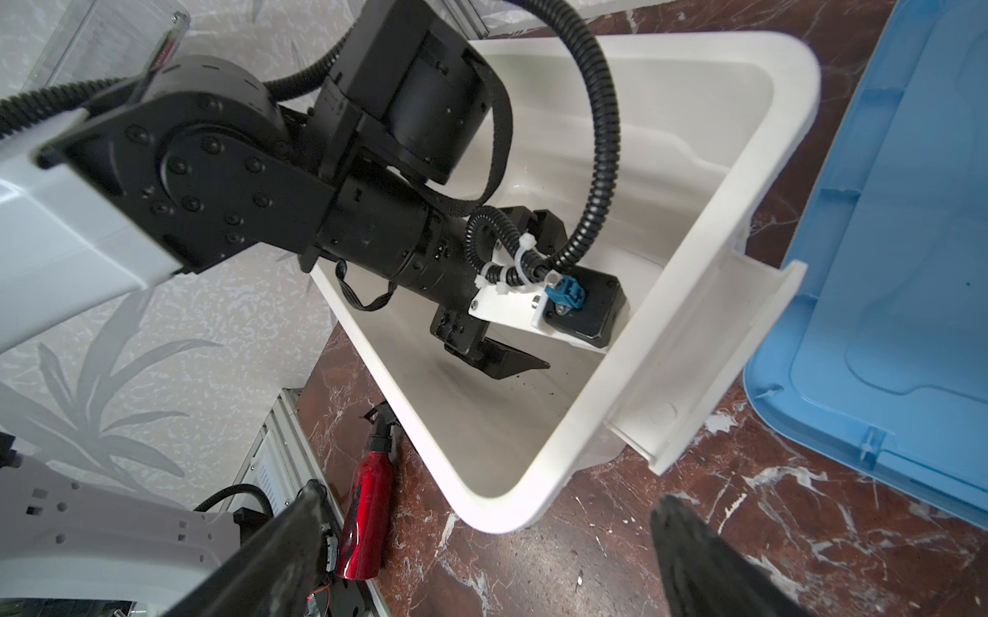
(1) Stitching this image onto the left end of a panorama, would the blue lid sit nearer the stitch line than the far edge?
Solution: Yes
(2) For someone looking through this camera's viewfinder, is the blue lid on their left or right?
Solution: Right
(3) Reading the image from its top edge downward, does the blue lid come after the red spray bottle at x=365, y=528?
Solution: No
(4) To make the blue lid as far from the camera as the red spray bottle at x=365, y=528, which way would the blue lid need to move, away from the camera or toward the camera?
Solution: Away from the camera
(5) Would a rightward sideways sweep of the gripper, in the camera's view, be the direction that could clip the red spray bottle at x=365, y=528?
Solution: No
